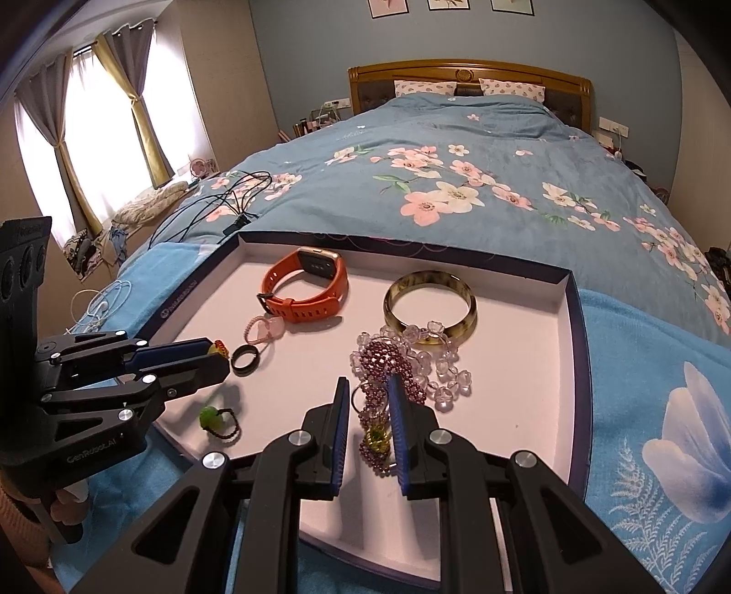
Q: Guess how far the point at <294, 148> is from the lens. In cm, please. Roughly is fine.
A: Roughly 100 centimeters
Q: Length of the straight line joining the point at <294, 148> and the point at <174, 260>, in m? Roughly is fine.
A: Roughly 0.94 meters
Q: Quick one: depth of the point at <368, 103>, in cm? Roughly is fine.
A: Roughly 171 centimeters
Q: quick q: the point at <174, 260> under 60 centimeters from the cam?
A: Yes
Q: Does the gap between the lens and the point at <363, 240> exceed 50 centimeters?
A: No
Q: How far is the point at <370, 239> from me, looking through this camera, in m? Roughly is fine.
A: Roughly 0.21 meters
